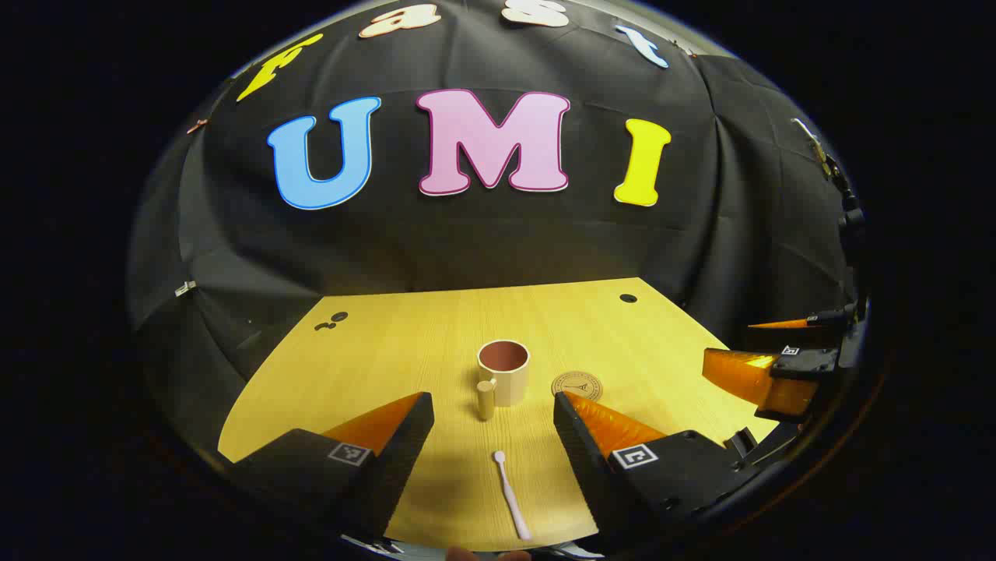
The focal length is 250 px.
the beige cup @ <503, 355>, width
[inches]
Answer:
2.6
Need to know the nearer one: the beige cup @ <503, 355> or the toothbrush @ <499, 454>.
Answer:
toothbrush
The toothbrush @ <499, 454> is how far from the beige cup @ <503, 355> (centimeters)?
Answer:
18.0
